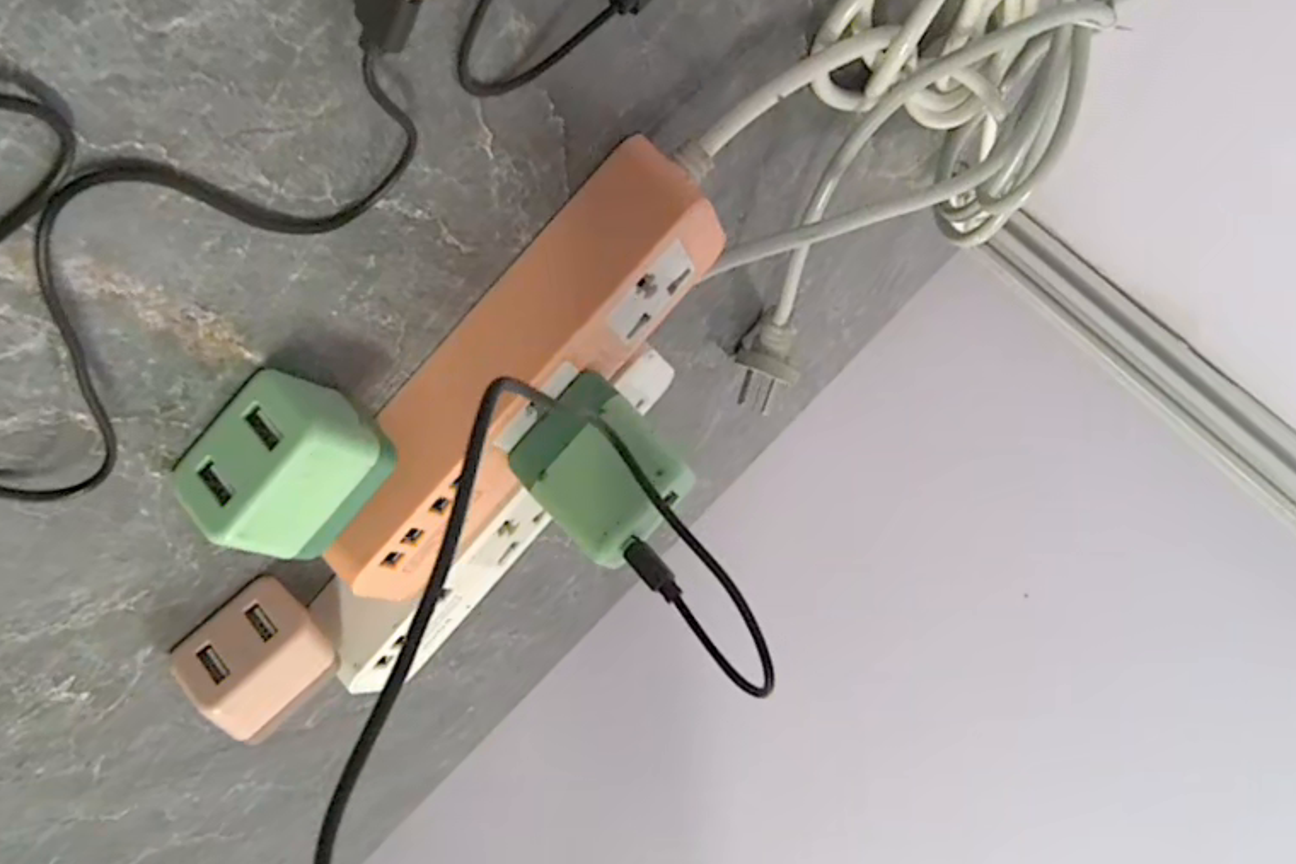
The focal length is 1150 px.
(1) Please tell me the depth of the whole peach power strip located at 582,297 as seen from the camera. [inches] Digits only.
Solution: 13.8
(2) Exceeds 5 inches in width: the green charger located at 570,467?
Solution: no
